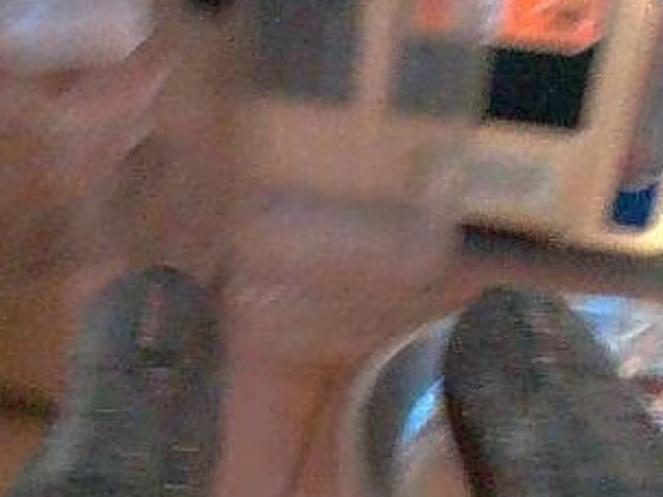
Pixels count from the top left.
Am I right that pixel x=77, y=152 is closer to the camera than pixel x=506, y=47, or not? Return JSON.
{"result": true}
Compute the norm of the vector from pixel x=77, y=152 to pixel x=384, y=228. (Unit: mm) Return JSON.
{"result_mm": 126}
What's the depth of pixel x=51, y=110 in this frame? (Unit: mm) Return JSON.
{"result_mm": 217}
